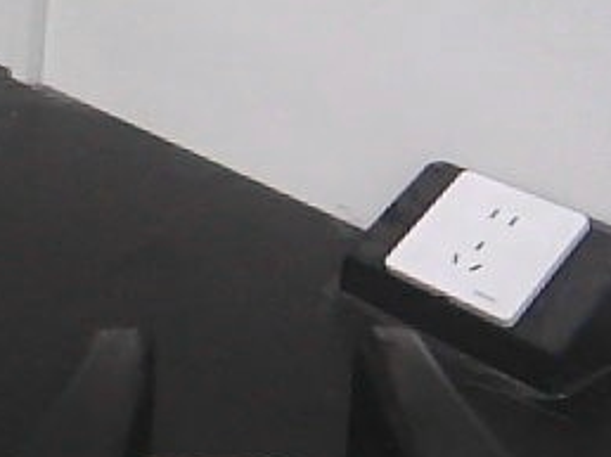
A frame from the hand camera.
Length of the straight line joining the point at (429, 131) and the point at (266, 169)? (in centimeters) 15.1 cm or so.
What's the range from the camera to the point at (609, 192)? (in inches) That's 26.5 in.
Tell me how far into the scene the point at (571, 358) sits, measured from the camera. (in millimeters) Roughly 623 mm.
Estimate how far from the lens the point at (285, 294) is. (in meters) I'd estimate 0.686 m.
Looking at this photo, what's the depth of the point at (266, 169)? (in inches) I'd say 33.5 in.
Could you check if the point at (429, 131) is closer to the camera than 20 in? No
